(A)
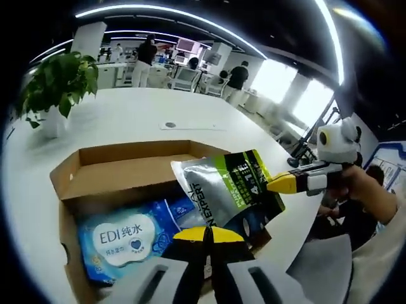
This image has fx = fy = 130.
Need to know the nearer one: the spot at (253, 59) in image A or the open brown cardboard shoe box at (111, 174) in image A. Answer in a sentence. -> The open brown cardboard shoe box at (111, 174) in image A is closer to the camera.
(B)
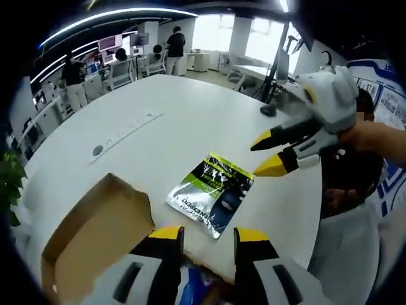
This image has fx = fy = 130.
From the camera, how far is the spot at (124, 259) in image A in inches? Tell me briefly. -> 4.7 inches or so.
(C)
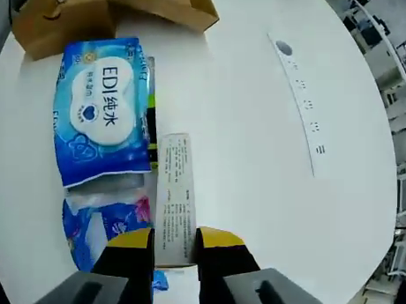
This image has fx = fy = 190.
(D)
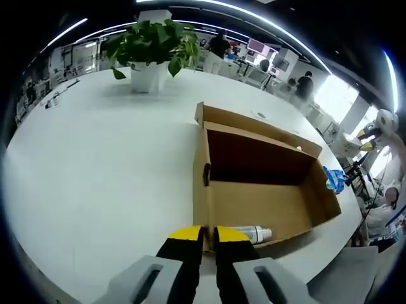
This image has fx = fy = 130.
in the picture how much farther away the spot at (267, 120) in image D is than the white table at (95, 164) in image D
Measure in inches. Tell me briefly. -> 12.8 inches behind.
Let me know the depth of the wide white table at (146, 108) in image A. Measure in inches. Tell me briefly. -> Around 20.9 inches.
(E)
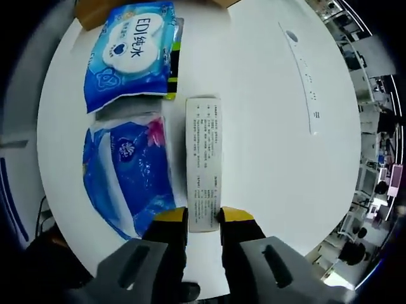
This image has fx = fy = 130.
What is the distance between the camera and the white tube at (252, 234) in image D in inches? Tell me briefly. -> I'd estimate 6.5 inches.
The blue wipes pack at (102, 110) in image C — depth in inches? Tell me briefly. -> 6.7 inches, roughly.
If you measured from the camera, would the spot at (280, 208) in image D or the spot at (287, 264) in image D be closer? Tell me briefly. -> The spot at (287, 264) in image D sits closer.
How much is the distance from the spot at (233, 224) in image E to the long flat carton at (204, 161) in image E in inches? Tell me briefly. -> ~2.0 inches
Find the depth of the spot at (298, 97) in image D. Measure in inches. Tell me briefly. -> It's about 95.8 inches away.
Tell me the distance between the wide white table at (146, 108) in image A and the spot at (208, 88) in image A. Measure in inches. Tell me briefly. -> The distance is about 104.0 inches.
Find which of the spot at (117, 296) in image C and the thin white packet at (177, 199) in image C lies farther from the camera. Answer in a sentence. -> The thin white packet at (177, 199) in image C lies farther out.
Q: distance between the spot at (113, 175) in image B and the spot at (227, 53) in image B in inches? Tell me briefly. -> My estimate is 177.4 inches.
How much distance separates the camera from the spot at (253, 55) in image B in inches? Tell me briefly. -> I'd estimate 107.8 inches.
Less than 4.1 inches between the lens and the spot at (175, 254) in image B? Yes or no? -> Yes.
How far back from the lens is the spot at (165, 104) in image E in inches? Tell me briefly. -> Looks like 6.0 inches.
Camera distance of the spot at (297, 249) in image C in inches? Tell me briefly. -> 9.6 inches, roughly.
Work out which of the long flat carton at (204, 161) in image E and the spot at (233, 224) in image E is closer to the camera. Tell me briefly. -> the spot at (233, 224) in image E
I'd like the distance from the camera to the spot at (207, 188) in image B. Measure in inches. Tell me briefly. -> I'd estimate 10.1 inches.
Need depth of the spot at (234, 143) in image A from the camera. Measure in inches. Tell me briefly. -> Close to 21.8 inches.
